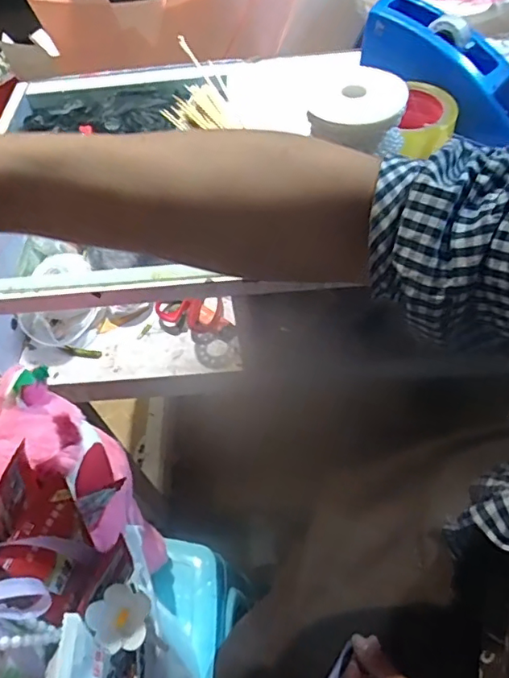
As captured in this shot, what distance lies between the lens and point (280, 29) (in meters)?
0.941

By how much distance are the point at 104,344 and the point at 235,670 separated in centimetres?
38.4

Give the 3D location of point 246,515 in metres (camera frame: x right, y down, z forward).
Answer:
(-0.018, 0.371, 1.147)

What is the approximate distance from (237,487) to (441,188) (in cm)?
101.9

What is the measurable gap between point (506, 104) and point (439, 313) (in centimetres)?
40.4

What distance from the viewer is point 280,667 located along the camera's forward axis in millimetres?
525

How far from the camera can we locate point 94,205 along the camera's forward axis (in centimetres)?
23.4

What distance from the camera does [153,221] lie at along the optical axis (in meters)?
0.248

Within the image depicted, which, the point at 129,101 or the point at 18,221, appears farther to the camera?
the point at 129,101

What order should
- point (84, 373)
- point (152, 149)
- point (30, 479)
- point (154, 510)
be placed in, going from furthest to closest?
point (154, 510) → point (84, 373) → point (30, 479) → point (152, 149)

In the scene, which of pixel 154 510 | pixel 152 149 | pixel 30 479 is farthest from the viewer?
pixel 154 510

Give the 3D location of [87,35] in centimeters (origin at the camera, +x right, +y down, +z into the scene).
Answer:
(-28.1, -51.1, 86.5)

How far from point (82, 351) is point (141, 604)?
376mm

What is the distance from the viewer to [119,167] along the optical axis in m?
0.231

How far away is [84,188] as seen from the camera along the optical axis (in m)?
0.227

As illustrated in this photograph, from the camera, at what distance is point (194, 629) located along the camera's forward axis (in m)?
0.639

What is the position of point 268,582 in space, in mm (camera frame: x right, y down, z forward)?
(28, 473, 1069)

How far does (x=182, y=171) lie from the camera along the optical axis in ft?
0.786

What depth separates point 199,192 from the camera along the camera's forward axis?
24.3 cm

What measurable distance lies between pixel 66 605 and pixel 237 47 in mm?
878

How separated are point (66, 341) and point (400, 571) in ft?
1.542

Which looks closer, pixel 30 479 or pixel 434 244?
pixel 434 244
